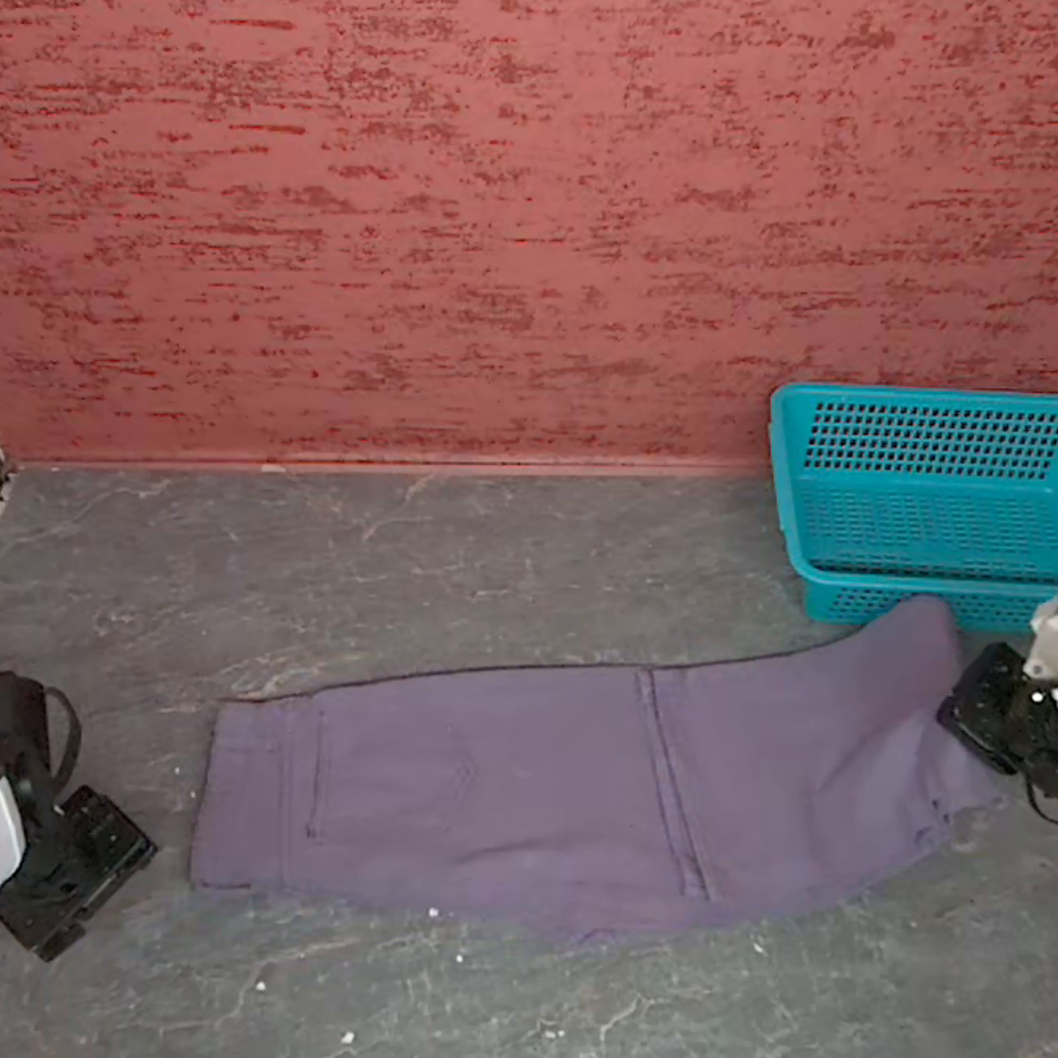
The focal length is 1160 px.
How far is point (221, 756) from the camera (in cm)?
98.4
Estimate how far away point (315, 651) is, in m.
1.094
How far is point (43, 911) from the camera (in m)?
0.792
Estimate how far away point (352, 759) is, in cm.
101.0
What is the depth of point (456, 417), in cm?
121.6
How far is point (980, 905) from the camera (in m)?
0.935
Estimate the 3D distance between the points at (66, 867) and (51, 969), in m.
0.190
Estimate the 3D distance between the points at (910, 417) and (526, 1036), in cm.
72.4
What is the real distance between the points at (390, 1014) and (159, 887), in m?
0.223
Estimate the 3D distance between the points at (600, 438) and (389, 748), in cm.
43.9
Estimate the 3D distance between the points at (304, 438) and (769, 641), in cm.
53.1
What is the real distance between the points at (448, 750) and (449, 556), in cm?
23.4
